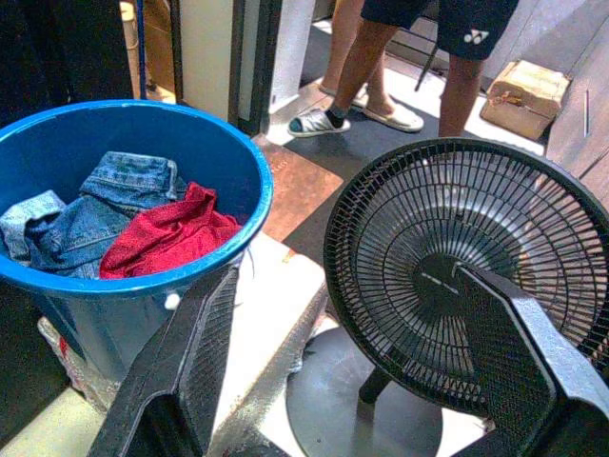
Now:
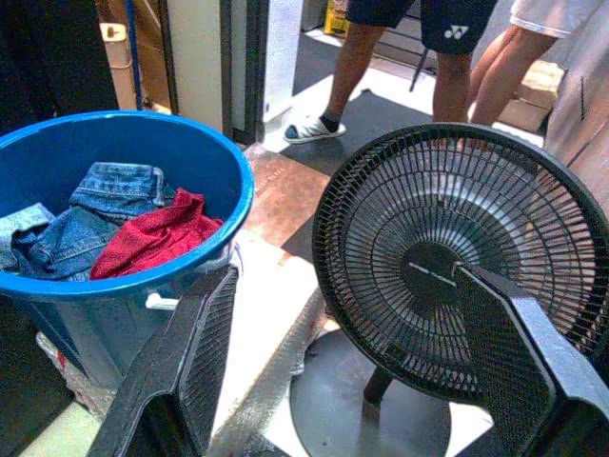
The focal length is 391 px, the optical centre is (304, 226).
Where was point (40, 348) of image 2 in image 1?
[41, 335]
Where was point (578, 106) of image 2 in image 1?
[583, 119]
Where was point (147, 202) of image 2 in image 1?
[160, 195]
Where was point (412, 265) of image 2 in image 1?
[424, 275]
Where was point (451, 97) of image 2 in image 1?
[460, 102]
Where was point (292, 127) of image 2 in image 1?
[297, 120]
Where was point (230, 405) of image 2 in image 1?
[232, 402]
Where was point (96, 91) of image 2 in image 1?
[111, 77]
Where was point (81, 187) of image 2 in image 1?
[93, 175]
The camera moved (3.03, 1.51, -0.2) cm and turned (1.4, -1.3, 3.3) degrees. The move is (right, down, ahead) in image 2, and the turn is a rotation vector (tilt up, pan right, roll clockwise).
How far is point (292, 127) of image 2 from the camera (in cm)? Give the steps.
In image 1: (297, 120)
Lens distortion: small
With the camera's turn undone = (297, 120) rotated by (-1.4, 1.3, -3.3) degrees = (300, 131)
Disparity in x = 300 − 292 = 8 px, too small to triangulate
Depth by eye ≈ 149.6 cm
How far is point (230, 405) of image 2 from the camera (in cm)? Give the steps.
In image 1: (232, 402)
Lens distortion: small
With the camera's turn undone = (232, 402) rotated by (-1.4, 1.3, -3.3) degrees = (251, 417)
Disparity in x = 251 − 230 = 21 px
Pixels from centre = 251 − 304 = -53 px
Depth = (focal length × move right − pixels from centre × move ahead) / disparity = (391 × 3.03 − (-53) × (-0.2)) / 21 = (1184.73 − 10.6) / 21 = 1174.13 / 21 = 55.9 cm
